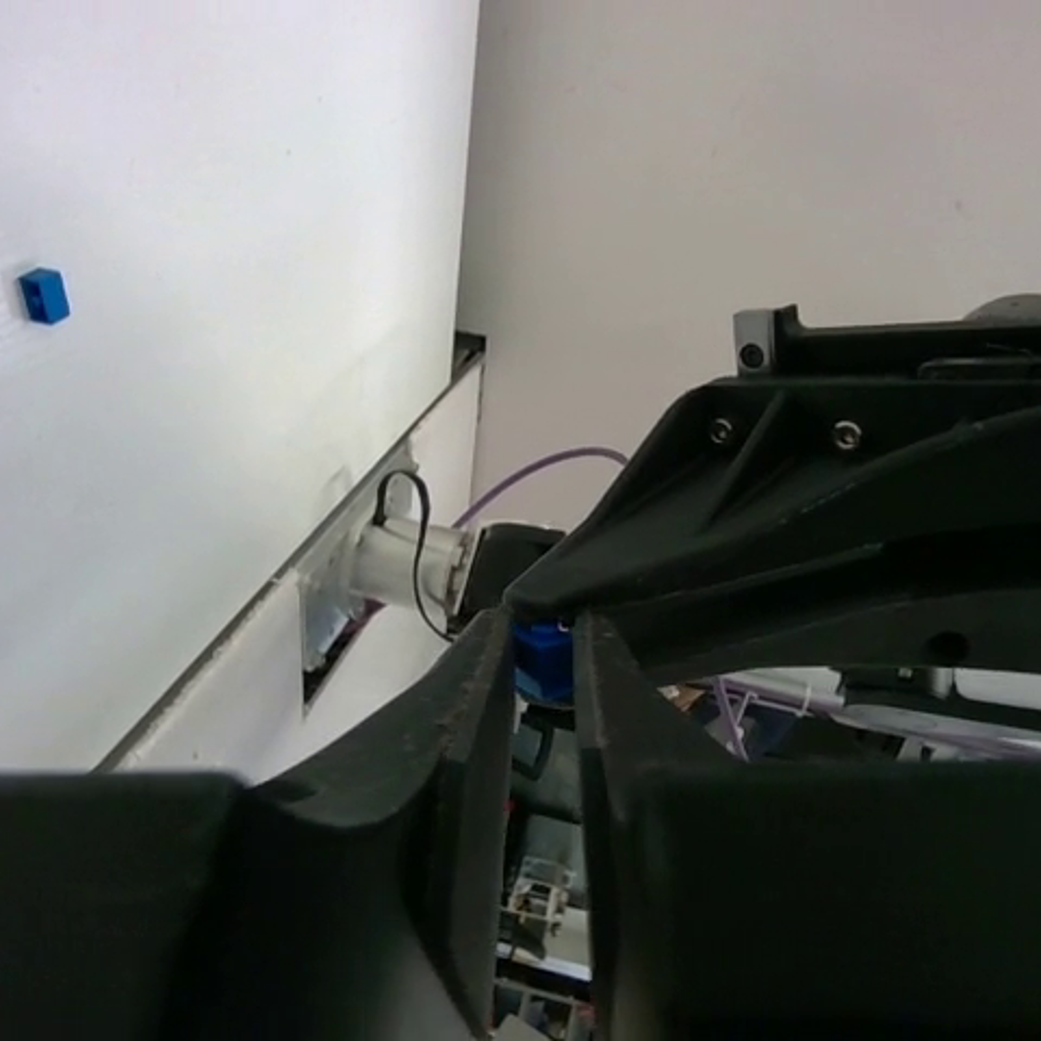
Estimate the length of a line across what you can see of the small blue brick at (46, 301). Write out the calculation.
Actual size: about 1.8 cm
Edge pixels: (37, 268), (53, 325)
Apparent size = sqrt((53 - 37)^2 + (325 - 268)^2) = 59 px
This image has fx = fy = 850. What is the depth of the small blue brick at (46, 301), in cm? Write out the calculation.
Distance = focal length * actual size / apparent size = 850 * 1.8 / 59 = 25.9 cm
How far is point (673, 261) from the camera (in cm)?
79.9
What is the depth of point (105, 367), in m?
0.324
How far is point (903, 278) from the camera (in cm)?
76.7
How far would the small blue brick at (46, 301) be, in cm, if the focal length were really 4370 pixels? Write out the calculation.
Distance = focal length * actual size / apparent size = 4370 * 1.8 / 59 = 133.3 cm
